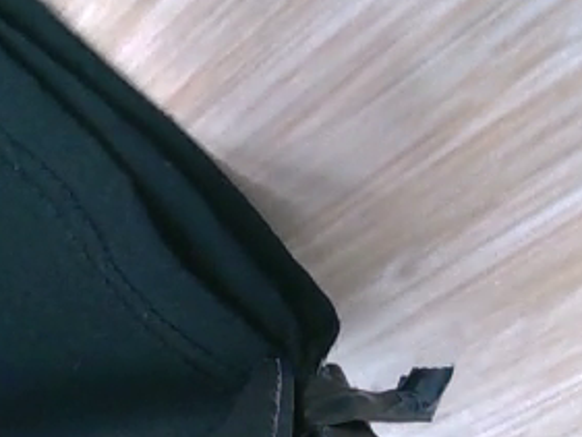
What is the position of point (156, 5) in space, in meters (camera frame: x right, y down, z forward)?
(-0.026, -0.041, 0.162)

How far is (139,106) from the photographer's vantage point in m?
0.17

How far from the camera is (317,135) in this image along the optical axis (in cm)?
15.9

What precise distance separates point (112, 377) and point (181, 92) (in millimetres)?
65

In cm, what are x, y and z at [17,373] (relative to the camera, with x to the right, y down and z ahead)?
(-6.3, 3.6, 18.7)

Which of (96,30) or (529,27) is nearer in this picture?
(529,27)

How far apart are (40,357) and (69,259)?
0.086 feet

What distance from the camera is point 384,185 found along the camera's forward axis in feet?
0.52

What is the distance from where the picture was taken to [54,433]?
189 millimetres

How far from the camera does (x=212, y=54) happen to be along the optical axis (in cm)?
16.1

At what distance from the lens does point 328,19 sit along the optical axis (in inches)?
5.97

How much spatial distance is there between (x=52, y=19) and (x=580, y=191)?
10.8 centimetres

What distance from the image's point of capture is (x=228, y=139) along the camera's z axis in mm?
166

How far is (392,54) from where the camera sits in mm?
150

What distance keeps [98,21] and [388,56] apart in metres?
0.06

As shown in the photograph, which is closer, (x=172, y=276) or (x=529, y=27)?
(x=529, y=27)

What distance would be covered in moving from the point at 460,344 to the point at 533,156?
0.04 meters

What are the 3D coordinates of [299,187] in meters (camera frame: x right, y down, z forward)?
(0.002, -0.006, 0.164)

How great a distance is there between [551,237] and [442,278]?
0.90 inches

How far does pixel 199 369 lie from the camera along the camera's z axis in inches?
6.80
